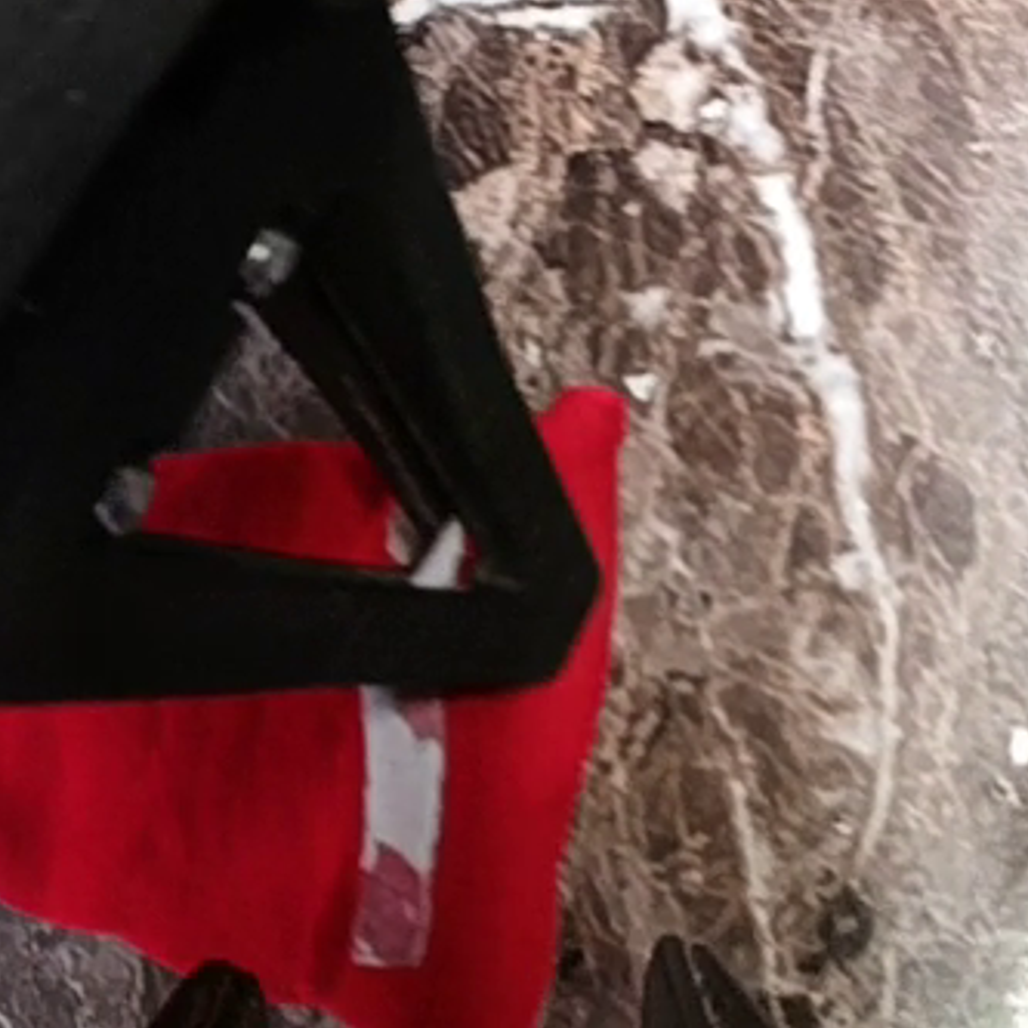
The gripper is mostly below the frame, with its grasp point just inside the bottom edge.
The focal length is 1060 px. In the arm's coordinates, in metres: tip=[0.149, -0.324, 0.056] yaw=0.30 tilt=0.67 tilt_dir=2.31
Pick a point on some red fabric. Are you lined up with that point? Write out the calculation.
Red fabric: pixel (186, 828)
Going straight down, the gripper lands at: (515, 930)
Error right in the image ≈ -0.055 m
Error up in the image ≈ 0.006 m
Image right, in the arm's axes = (cos(yaw), sin(yaw)) = (cos(0.30), sin(0.30)) = (0.955, 0.296)
Image up, in the arm's axes = (-sin(yaw), cos(yaw)) = (-0.296, 0.955)
Move = error right · image right + error up · image up = -0.055 · (0.955, 0.296) + 0.006 · (-0.296, 0.955) = (-0.054, -0.011) m
Goal = tip + move = (0.149, -0.324) + (-0.054, -0.011) = (0.095, -0.335) m
Length of the move = √((-0.054)² + (-0.011)²) = 0.055 m
Lined up (within 0.02 m)? 0.055 ≥ 0.02, so no
